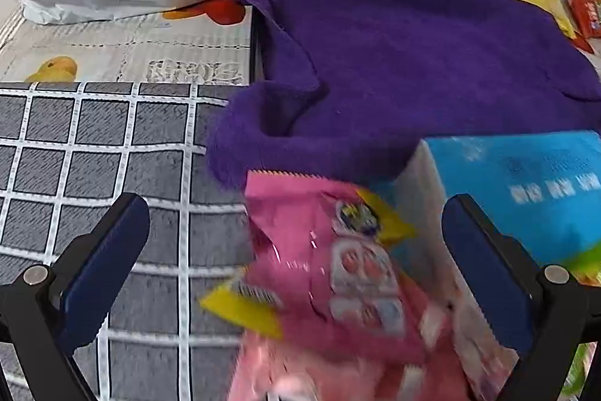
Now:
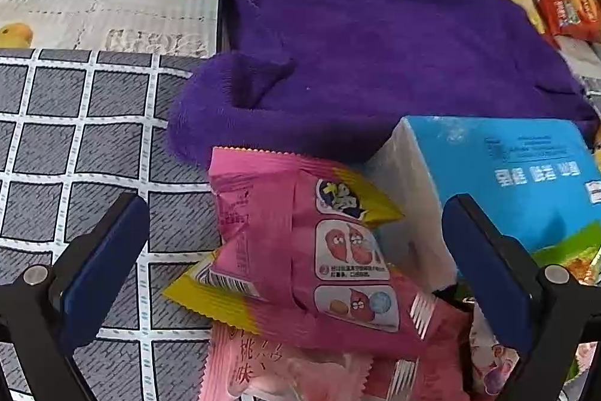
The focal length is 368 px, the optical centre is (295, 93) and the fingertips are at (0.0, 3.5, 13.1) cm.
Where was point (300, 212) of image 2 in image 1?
[318, 231]
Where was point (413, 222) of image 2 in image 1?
[432, 237]
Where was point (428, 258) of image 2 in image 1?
[442, 271]
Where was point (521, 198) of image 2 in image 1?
[537, 215]
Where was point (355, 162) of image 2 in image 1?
[380, 182]
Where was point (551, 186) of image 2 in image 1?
[569, 201]
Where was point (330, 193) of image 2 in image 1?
[350, 213]
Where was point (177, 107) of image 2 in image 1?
[214, 134]
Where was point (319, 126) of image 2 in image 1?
[346, 149]
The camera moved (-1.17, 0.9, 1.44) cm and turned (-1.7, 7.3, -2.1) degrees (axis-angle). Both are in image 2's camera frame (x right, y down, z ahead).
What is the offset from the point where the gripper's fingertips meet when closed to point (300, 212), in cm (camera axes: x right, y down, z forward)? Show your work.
Match in image 1: (318, 231)
Lens distortion: small
With the camera's turn undone = (318, 231) rotated by (1.7, -7.3, 2.1) degrees = (266, 219)
Disparity in x = 266 - 300 = -34 px
Pixels from centre = 266 - 295 = -29 px
Depth = (focal length * move right - pixels from centre * move ahead) / disparity = (368 * (-1.17) - (-29) * 1.44) / (-34) = (-430.56 - (-41.76)) / (-34) = -388.8 / (-34) = 11.4 cm
Right of the camera = (x - centre x) * depth / focal length = (300 - 295) * 11.4 / 368 = 0.2 cm
Down from the camera = (y - centre y) * depth / focal length = (212 - 93) * 11.4 / 368 = 3.7 cm
Offset = (right, down, depth) - fingertips = (0.2, 3.7, 11.4) - (0.0, 3.5, 13.1) = (0.2, 0.2, -1.7) cm
Would the fingertips close on that exact spot? yes
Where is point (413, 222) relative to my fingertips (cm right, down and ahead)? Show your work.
Match in image 1: (432, 237)
Lens distortion: too large to triangulate
Depth by eye ≈ 15.9 cm
Right of the camera ≈ 5.5 cm
Down from the camera ≈ 6.0 cm
Offset = (right, down, depth) - fingertips = (5.5, 6.0, 15.9) - (0.0, 3.5, 13.1) = (5.5, 2.5, 2.8) cm
Would the fingertips close on that exact spot? no
